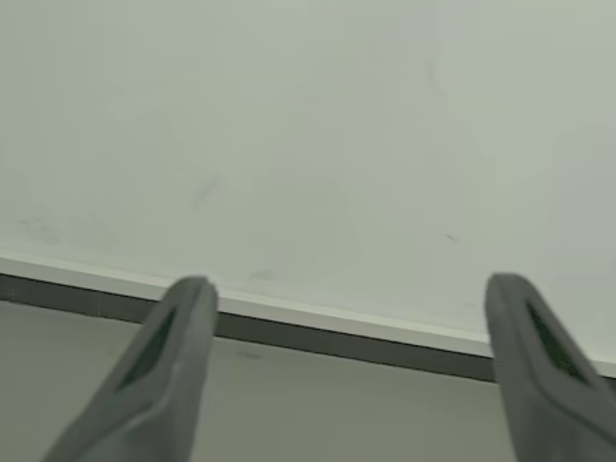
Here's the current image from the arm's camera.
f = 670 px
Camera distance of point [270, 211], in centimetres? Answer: roughly 74.0 centimetres
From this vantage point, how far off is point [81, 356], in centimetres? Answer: roughly 76.3 centimetres
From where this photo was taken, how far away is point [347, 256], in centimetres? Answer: roughly 76.8 centimetres
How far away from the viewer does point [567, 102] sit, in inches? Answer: roughly 26.1 inches
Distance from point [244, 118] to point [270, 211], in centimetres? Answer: roughly 11.0 centimetres
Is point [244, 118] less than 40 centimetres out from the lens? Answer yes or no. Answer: no
